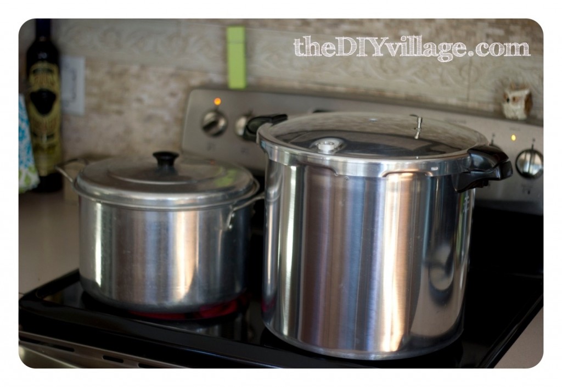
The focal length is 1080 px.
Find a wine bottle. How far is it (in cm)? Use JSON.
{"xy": [44, 107], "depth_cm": 200.9}
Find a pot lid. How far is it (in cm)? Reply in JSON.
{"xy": [370, 142], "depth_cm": 142.8}
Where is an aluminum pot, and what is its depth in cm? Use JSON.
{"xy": [369, 230], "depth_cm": 140.9}
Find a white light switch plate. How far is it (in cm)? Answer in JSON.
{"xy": [72, 84], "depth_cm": 204.4}
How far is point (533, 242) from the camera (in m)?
1.73
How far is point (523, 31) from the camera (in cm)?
170.0
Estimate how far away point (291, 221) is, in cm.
145.7
